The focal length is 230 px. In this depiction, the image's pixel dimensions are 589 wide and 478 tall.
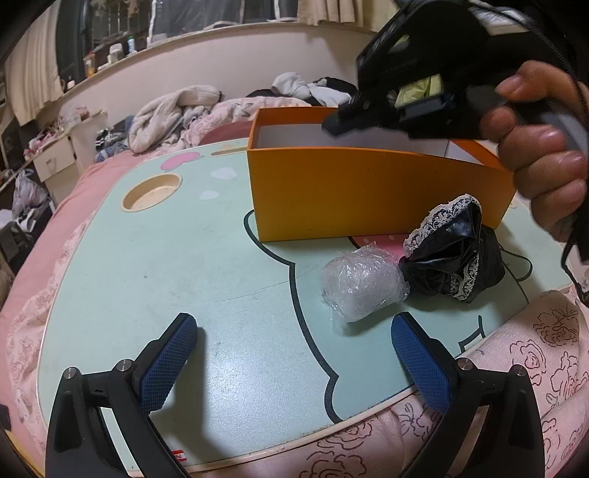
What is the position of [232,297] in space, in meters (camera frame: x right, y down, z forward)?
(-0.036, 0.034, 0.128)

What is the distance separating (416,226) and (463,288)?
0.232 ft

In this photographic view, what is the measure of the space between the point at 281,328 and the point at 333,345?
29 millimetres

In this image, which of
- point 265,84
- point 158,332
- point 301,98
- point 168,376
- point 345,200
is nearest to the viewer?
point 168,376

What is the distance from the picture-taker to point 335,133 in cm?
15.9

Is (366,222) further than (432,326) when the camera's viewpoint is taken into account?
Yes

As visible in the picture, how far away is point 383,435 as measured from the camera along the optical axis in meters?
0.069

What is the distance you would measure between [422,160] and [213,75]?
1.352 m

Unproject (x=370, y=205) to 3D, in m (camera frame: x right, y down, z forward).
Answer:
(0.051, -0.023, 0.148)

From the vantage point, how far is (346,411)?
0.080 meters

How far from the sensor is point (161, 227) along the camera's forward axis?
176 mm

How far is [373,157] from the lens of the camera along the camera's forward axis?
0.125 meters

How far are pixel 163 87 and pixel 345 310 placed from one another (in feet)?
4.879

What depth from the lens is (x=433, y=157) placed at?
0.125 metres

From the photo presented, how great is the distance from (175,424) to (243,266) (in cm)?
10.4

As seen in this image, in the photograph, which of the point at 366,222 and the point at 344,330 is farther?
the point at 366,222

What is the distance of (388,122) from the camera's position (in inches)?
5.24

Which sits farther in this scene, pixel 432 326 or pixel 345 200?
pixel 345 200

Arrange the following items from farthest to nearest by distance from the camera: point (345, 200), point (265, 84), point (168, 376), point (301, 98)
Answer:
point (265, 84), point (301, 98), point (345, 200), point (168, 376)

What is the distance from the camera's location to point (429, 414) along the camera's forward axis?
72mm

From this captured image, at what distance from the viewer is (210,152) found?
11.47 inches

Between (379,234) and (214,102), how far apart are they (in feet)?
3.963

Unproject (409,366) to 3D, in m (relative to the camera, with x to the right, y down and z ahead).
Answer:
(0.051, 0.057, 0.082)
